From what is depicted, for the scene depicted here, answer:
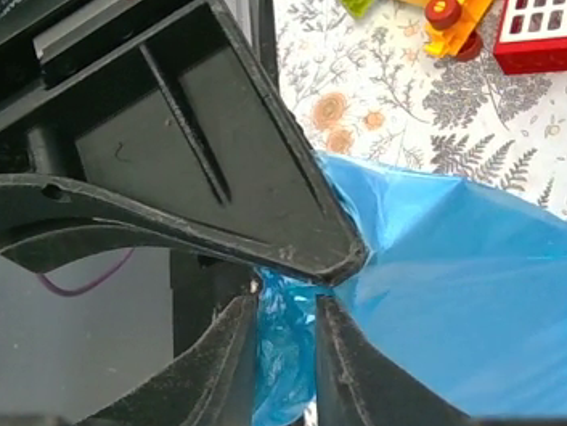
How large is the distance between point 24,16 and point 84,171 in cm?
4.4

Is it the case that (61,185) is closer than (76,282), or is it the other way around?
(61,185)

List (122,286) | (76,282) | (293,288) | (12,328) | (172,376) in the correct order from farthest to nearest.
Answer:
(12,328)
(76,282)
(122,286)
(293,288)
(172,376)

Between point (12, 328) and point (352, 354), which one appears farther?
point (12, 328)

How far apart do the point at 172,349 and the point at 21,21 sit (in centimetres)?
48.6

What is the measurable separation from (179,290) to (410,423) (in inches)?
23.00

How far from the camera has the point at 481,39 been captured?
526 millimetres

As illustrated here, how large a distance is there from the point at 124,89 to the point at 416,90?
16.53 inches

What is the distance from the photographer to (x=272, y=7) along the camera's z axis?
0.724 metres

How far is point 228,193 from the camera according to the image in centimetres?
15.6

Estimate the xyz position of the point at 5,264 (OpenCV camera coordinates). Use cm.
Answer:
(-38.5, 7.1, 87.4)

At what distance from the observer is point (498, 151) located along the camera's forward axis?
1.593ft

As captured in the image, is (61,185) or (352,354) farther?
(61,185)

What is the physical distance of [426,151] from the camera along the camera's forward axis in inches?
20.68

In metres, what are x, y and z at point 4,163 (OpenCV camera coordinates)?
(-0.078, -0.014, 0.177)

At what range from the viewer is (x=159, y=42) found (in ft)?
0.548

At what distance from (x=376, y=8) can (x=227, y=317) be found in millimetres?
549

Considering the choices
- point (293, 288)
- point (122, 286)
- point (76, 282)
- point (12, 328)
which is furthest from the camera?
point (12, 328)

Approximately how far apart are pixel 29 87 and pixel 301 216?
3.35 inches

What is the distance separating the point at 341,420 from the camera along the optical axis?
0.087 metres

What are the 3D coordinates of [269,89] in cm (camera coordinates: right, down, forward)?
(-0.4, -3.1, 15.8)

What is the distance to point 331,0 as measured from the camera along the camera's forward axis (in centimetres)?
66.4

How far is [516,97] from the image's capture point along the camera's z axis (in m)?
0.494
